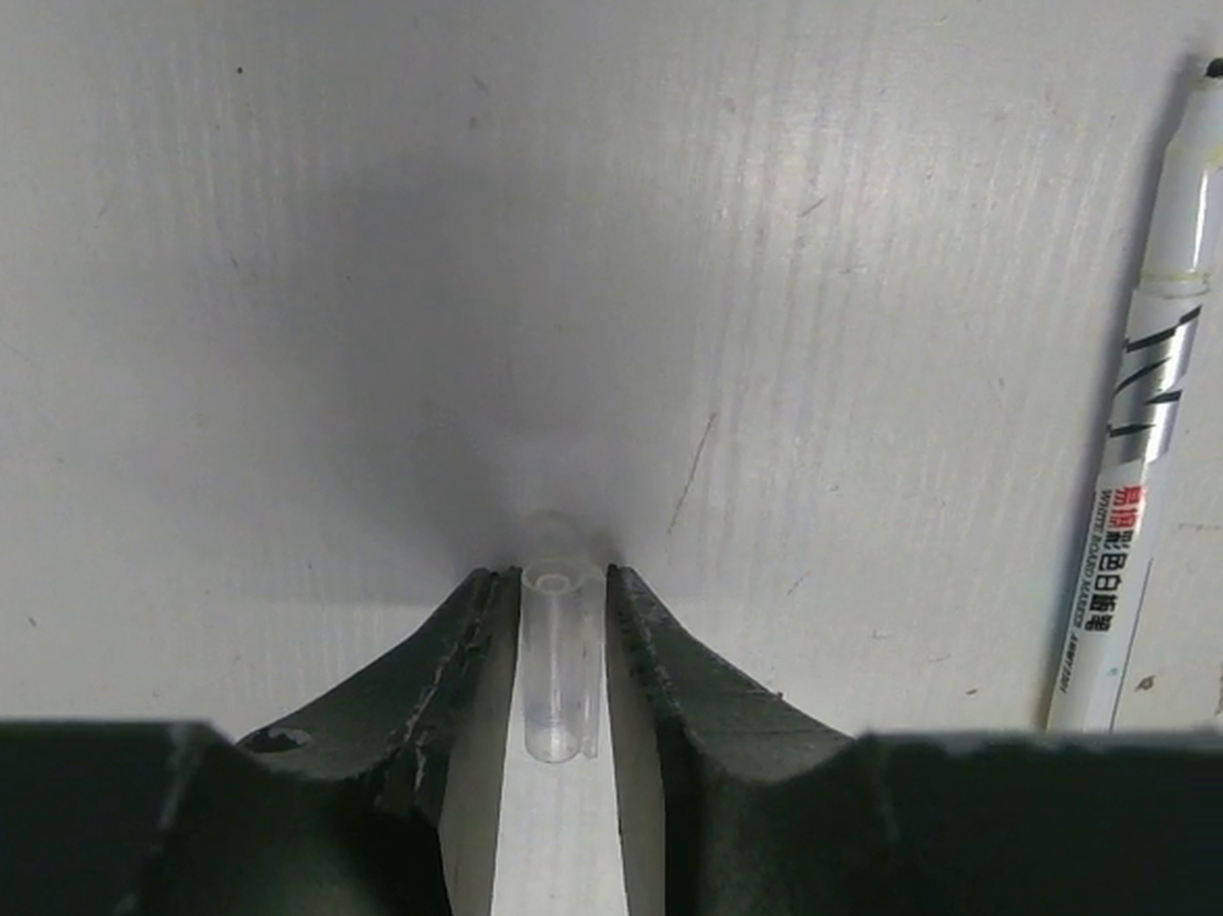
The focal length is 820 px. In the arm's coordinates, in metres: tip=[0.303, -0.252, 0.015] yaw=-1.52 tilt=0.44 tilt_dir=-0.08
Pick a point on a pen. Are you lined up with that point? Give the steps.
Pen: pixel (1188, 205)
Where the gripper would land: (555, 578)
Offset right in the picture ≈ 0.090 m
Offset up in the picture ≈ 0.066 m
Picture right, in the arm's axes = (cos(yaw), sin(yaw)) = (cos(-1.52), sin(-1.52)) = (0.051, -0.999)
Picture up, in the arm's axes = (-sin(yaw), cos(yaw)) = (0.999, 0.051)
Move = offset right × picture right + offset up × picture up = 0.090 × (0.051, -0.999) + 0.066 × (0.999, 0.051) = (0.071, -0.087) m
Goal = tip + move = (0.303, -0.252) + (0.071, -0.087) = (0.374, -0.339) m
Distance to move = √(0.071² + (-0.087)²) = 0.112 m
Lined up (within 0.02 m)? 0.112 ≥ 0.02, so no
